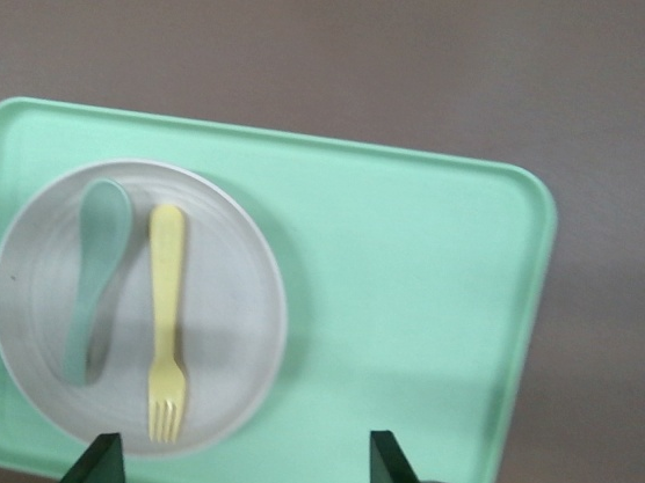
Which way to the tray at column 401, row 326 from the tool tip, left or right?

right

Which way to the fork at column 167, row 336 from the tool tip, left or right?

left

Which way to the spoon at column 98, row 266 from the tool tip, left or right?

left

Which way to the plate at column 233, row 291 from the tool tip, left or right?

left

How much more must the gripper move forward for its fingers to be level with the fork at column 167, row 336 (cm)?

14.4 cm

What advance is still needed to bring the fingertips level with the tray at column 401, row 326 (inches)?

5.3 in

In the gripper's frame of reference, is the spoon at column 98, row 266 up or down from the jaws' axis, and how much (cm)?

5.2 cm up

